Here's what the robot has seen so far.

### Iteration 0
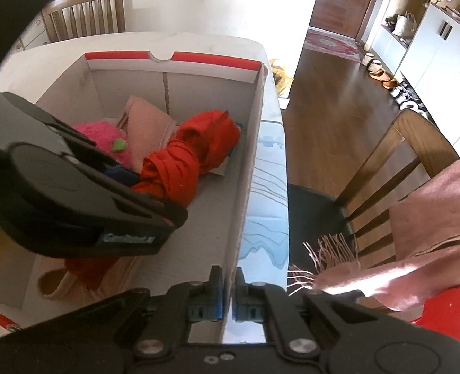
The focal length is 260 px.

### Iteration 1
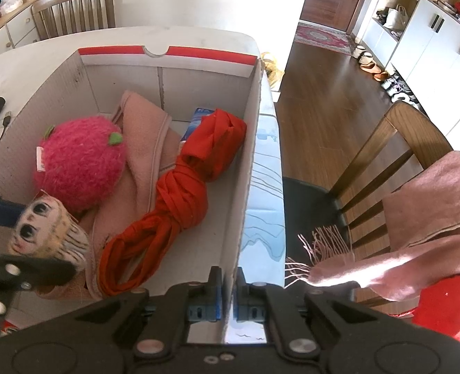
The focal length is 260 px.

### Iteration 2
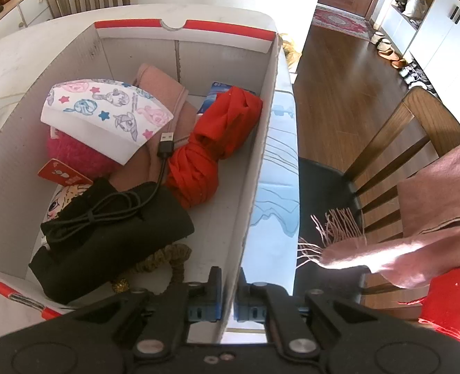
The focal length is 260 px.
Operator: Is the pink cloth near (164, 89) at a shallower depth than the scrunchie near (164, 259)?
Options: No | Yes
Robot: No
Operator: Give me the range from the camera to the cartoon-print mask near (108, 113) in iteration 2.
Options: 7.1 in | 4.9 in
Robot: 7.1 in
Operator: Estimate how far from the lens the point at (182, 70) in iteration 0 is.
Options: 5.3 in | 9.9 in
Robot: 9.9 in
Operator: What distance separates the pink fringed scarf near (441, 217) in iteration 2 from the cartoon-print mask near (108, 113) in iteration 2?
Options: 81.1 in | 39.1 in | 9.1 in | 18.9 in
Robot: 18.9 in
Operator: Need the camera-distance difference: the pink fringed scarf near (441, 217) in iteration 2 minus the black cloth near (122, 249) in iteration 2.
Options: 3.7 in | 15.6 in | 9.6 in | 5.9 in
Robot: 5.9 in
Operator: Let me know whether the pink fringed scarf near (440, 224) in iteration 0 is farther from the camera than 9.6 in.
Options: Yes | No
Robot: Yes
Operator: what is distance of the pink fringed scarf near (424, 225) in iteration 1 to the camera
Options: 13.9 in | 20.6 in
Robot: 13.9 in
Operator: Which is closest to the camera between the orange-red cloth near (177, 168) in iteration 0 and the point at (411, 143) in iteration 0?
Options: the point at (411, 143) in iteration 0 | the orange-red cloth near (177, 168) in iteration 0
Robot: the orange-red cloth near (177, 168) in iteration 0
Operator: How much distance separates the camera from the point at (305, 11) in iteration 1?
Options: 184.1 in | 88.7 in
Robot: 88.7 in
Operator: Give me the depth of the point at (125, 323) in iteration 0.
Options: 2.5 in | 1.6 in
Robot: 2.5 in
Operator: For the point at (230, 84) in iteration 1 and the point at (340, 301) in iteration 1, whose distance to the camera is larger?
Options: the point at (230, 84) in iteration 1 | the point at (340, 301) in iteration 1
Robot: the point at (230, 84) in iteration 1
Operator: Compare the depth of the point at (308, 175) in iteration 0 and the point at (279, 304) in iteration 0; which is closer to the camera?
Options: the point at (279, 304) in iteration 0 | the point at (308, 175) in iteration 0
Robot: the point at (279, 304) in iteration 0
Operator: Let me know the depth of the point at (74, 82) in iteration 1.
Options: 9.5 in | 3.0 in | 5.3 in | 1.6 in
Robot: 9.5 in
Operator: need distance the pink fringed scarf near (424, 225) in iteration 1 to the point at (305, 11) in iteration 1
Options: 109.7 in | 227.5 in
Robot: 109.7 in
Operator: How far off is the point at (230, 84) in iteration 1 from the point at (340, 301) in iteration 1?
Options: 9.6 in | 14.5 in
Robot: 9.6 in
